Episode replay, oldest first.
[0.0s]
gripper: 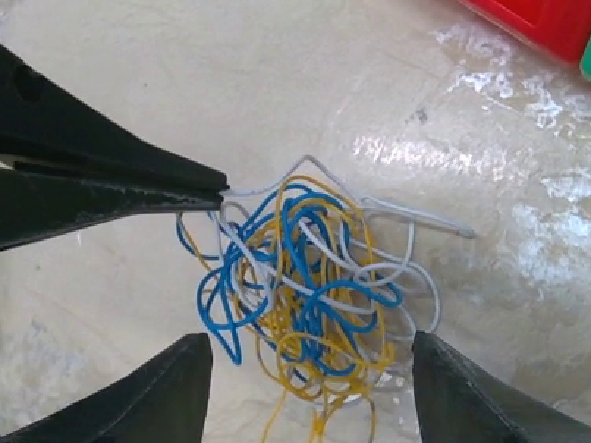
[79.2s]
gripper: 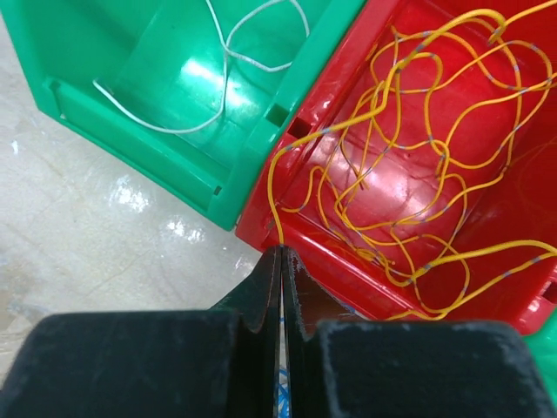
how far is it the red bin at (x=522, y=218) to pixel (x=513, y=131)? approximately 6 centimeters
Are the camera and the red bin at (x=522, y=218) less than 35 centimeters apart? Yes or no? yes
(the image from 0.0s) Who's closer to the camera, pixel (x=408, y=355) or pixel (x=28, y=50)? pixel (x=408, y=355)
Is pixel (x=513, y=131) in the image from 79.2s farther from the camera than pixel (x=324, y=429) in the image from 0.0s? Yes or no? no
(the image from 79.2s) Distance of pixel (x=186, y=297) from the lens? approximately 21 centimeters
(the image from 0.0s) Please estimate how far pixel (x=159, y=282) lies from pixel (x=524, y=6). approximately 21 centimeters
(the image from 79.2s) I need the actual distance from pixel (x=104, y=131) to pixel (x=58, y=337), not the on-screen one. approximately 16 centimeters
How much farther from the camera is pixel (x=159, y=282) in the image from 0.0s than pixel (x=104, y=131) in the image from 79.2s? 13 centimeters
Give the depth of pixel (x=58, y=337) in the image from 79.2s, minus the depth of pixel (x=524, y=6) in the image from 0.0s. -14 centimeters
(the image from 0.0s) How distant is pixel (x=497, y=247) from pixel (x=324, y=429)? approximately 10 centimeters
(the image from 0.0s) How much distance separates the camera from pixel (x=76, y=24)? approximately 36 centimeters
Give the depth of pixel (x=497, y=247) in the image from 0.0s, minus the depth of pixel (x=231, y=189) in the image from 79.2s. 6 centimeters
